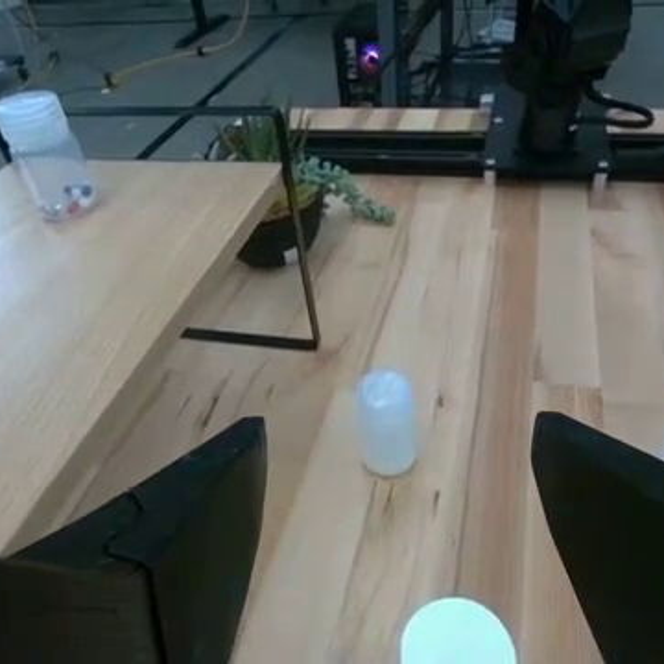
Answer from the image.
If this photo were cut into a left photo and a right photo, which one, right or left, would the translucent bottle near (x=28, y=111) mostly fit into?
Left
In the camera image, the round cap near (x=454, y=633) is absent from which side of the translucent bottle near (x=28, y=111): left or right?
Left
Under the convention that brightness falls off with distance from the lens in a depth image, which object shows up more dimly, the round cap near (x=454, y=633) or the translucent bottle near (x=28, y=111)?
The translucent bottle
